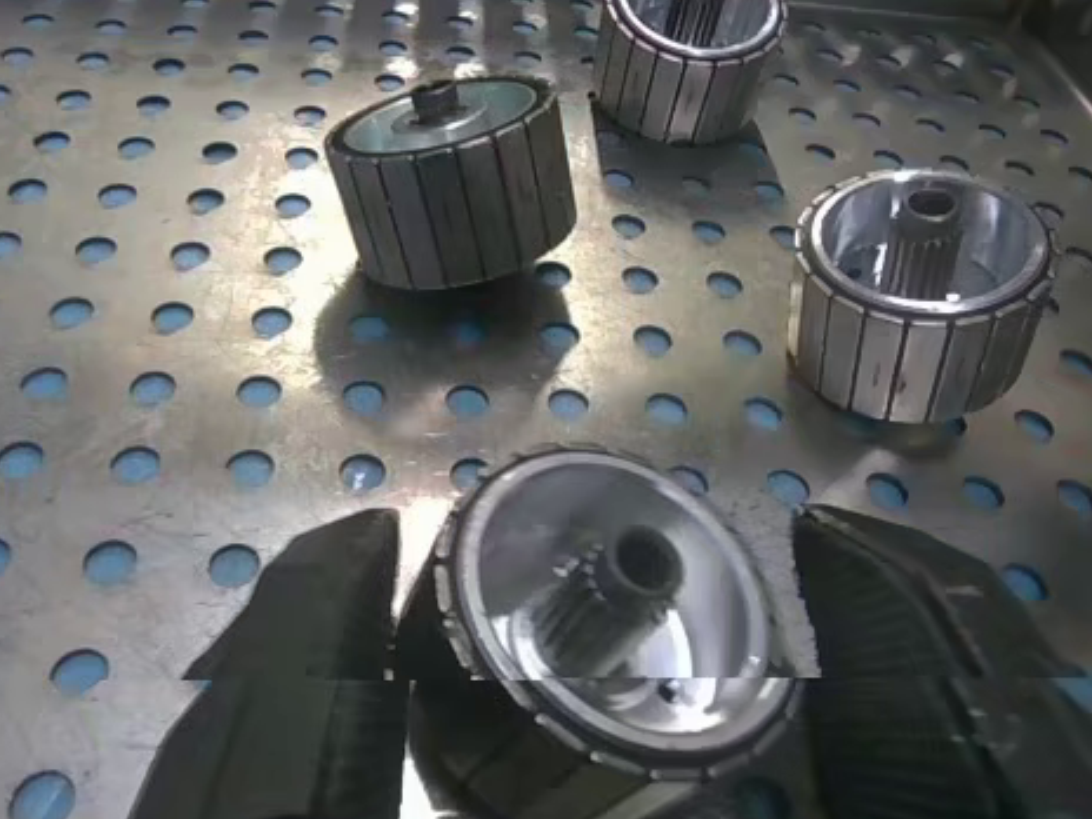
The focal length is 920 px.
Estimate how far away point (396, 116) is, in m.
0.145
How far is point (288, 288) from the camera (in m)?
0.149
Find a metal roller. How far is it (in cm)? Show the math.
Position in the image: (455, 184)
Opposite edges: (345, 202), (565, 162)
Span in the image = √((565 − 345)² + (202 − 162)²) = 224 px
Physical span ≈ 3.5 cm
Distance from the camera = focal length × physical span ÷ span in the image = 920 × 3.5 ÷ 224 = 14.4 cm
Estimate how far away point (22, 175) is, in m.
0.160
